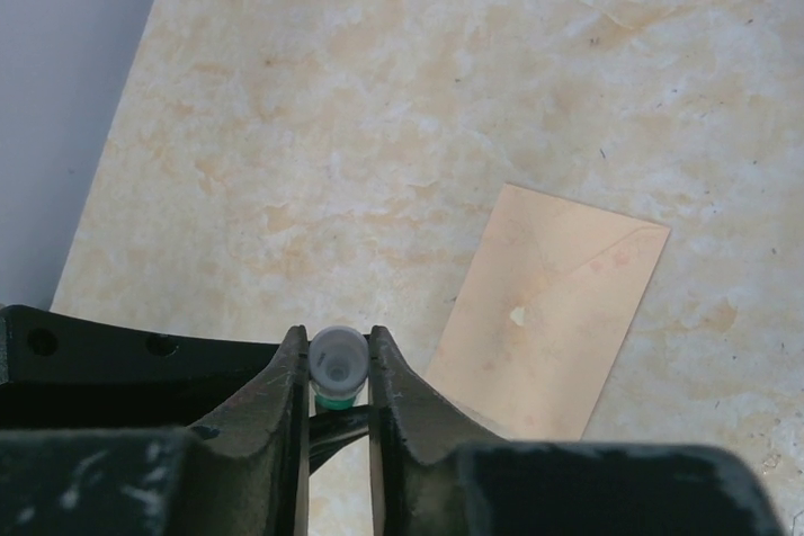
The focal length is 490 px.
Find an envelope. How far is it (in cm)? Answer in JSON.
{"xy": [566, 255], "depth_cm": 33.2}
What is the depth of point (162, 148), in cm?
57.1
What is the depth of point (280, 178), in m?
0.472
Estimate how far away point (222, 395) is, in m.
0.161
